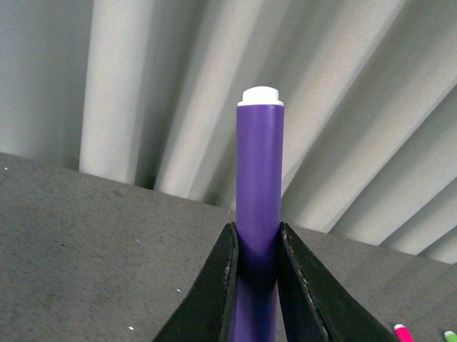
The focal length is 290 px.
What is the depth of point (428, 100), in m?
0.36
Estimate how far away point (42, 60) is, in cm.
34.4
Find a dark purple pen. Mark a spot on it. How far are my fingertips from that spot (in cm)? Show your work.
Where the fingertips would meet: pixel (253, 235), depth ≈ 10.2 cm
Dark purple pen: pixel (260, 110), depth ≈ 8.6 cm
Forward = object depth - fingertip depth = 8.6 - 10.2 = -1.6 cm
Right of the fingertips ≈ 0.1 cm
Down from the fingertips ≈ -4.1 cm
Straight-line distance = √(forward² + right² + down²) = √((-1.6)² + 0.1² + (-4.1)²) = 4.4 cm
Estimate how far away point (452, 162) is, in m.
0.42
